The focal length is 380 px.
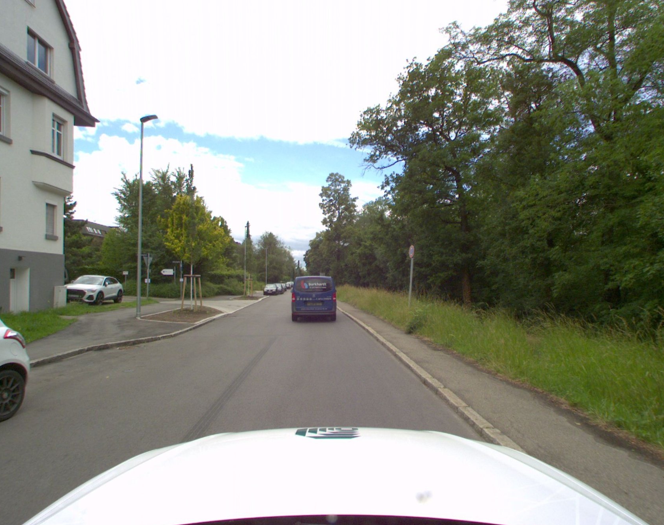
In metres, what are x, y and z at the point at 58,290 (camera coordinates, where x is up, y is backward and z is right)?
(-1.25, -16.60, -12.17)

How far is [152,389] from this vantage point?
20.4ft

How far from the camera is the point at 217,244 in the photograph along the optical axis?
1372 inches

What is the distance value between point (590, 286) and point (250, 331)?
53.8 ft

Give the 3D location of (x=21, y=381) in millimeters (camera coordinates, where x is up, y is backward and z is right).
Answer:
(-1466, -4576, -3866)

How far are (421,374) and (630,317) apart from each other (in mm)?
10376

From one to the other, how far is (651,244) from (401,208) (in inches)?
539

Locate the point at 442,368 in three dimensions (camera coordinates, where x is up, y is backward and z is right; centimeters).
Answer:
(-195, -709, 204)

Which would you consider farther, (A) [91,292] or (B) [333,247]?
(B) [333,247]

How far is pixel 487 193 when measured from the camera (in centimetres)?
2504

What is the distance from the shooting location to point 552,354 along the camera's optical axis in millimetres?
7084

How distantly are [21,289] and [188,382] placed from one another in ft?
42.8

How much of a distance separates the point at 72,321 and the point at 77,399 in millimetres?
11590

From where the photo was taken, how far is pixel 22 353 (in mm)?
4671

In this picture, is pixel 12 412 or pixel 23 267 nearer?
pixel 12 412

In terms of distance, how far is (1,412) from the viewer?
4.22 meters

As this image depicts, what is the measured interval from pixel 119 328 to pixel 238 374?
29.3ft

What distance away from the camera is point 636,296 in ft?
46.9

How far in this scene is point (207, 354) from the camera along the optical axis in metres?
9.36

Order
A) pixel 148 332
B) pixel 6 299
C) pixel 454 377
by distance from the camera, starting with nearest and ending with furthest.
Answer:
pixel 454 377, pixel 148 332, pixel 6 299

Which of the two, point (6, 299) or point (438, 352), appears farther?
point (6, 299)

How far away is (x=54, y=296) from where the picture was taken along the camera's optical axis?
16315 mm

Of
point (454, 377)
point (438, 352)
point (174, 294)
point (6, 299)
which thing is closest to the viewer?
point (454, 377)
